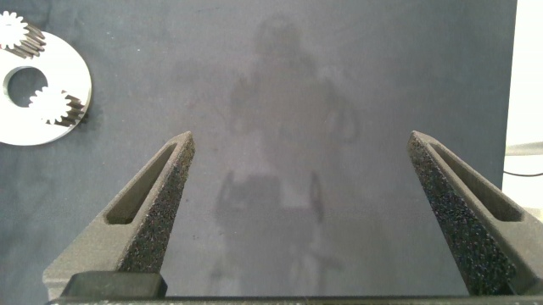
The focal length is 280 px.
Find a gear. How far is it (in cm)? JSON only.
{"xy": [57, 107], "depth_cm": 29.8}
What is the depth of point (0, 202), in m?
0.32
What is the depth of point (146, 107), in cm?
33.8
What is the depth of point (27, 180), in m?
0.32
